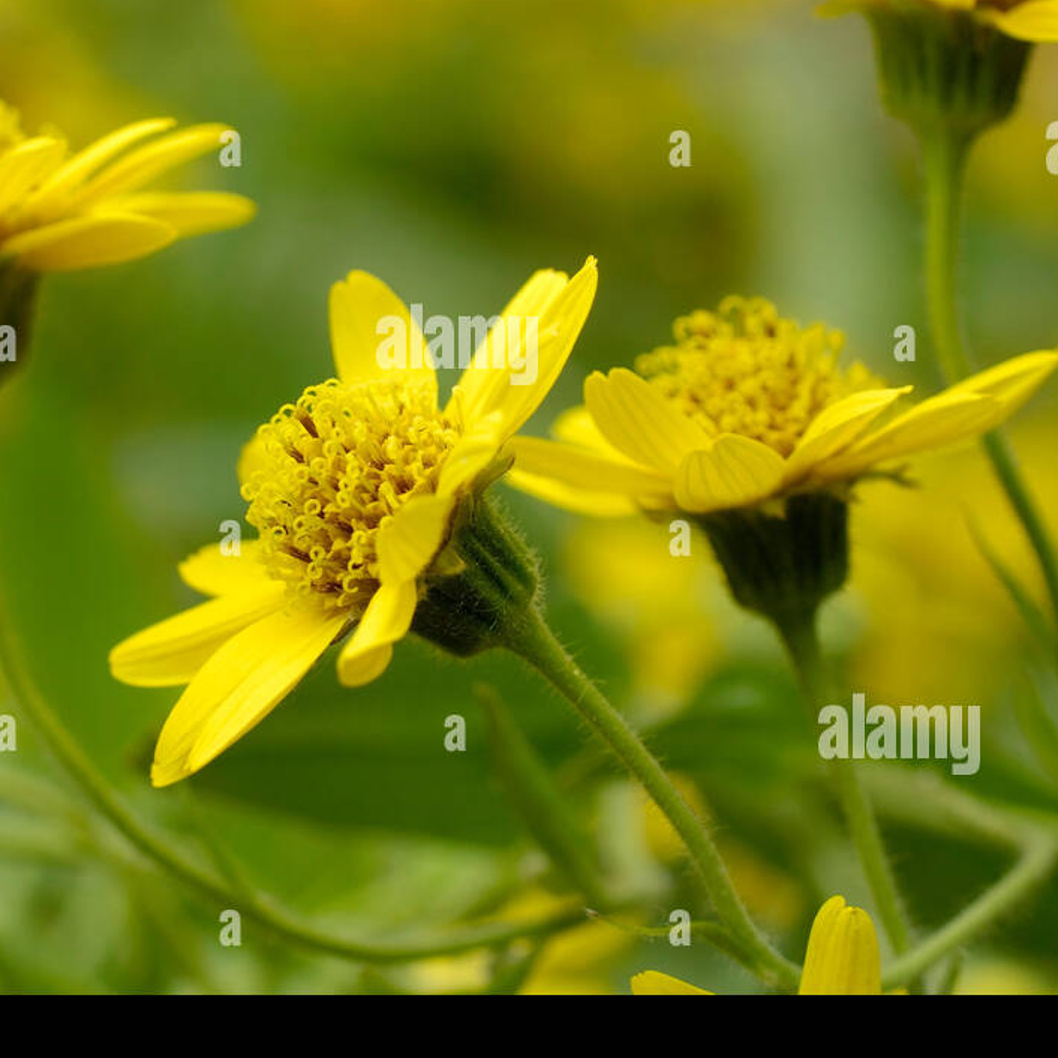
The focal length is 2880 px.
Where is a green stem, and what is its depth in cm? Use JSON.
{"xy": [1000, 453], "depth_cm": 19.6}
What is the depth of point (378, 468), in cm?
18.8
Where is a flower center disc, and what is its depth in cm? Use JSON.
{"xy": [754, 372], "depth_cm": 20.1}
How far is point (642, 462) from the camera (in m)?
0.19
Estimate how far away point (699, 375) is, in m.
0.20
